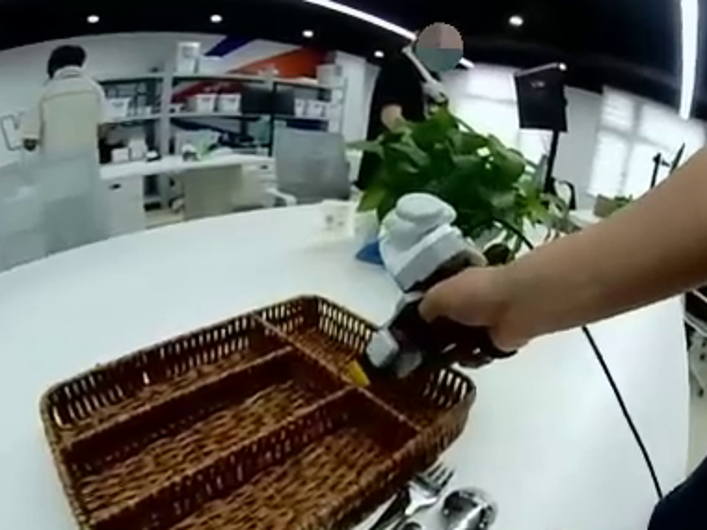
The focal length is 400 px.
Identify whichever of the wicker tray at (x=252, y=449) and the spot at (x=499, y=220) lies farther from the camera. The spot at (x=499, y=220)
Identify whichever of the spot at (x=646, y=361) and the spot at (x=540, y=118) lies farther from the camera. The spot at (x=540, y=118)
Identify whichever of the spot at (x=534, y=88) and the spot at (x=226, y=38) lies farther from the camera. The spot at (x=226, y=38)
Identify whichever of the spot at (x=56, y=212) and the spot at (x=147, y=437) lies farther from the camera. The spot at (x=56, y=212)
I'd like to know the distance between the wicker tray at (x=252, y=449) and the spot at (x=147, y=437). About 10.3 centimetres
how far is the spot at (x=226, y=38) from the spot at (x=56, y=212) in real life About 406.3 centimetres
